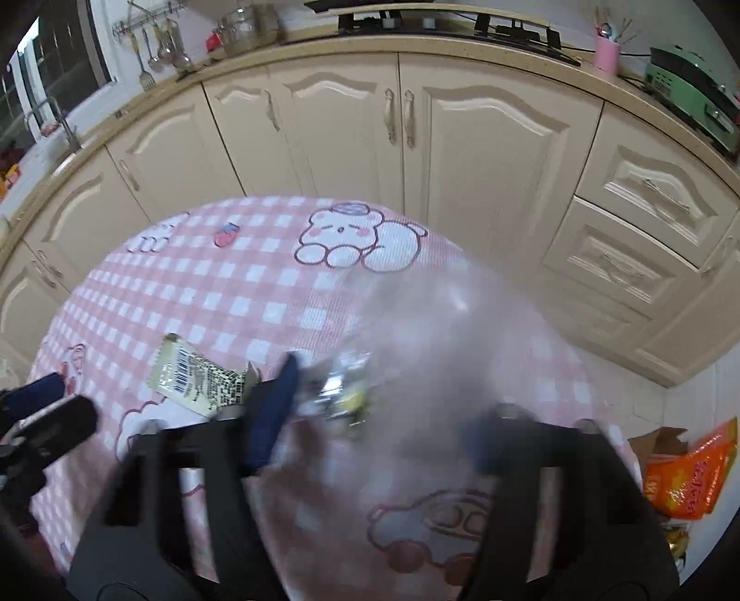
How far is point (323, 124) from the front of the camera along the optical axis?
0.670m

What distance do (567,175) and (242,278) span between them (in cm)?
58.1

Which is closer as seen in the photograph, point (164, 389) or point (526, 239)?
point (164, 389)

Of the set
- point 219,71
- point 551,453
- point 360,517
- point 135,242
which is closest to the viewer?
point 551,453

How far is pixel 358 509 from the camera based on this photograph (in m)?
0.090

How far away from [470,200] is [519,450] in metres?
0.650

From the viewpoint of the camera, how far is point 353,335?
138 mm

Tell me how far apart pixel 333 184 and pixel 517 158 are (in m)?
0.549

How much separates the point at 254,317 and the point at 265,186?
104.5 cm

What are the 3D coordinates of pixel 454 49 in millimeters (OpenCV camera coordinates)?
(148, -421, 365)

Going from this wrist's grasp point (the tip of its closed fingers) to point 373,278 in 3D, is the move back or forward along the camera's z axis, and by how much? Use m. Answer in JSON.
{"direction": "forward", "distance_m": 0.027}

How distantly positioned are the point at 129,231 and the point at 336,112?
82.2cm

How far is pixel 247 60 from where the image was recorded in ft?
1.886

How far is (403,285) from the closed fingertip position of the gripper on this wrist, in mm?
45

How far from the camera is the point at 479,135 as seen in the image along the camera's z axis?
491 millimetres

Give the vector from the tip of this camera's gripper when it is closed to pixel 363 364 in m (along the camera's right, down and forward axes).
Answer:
(-0.005, 0.001, -0.001)

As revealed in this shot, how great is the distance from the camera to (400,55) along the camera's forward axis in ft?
1.408

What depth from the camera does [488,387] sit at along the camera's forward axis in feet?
0.378

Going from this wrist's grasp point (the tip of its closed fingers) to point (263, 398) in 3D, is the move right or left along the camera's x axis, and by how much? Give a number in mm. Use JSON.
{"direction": "left", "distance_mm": 35}

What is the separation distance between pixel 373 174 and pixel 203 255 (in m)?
0.623

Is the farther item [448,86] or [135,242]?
[448,86]

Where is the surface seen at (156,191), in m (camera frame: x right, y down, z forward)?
(-0.781, -0.338, 0.776)

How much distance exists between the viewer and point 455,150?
0.550 metres

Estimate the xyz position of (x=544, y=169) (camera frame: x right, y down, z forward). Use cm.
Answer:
(34.4, -23.1, 46.1)

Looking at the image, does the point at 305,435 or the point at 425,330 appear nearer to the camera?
the point at 305,435

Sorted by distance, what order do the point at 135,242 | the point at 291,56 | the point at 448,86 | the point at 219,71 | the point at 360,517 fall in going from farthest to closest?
the point at 219,71 → the point at 291,56 → the point at 448,86 → the point at 135,242 → the point at 360,517

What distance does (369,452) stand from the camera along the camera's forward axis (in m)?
0.105
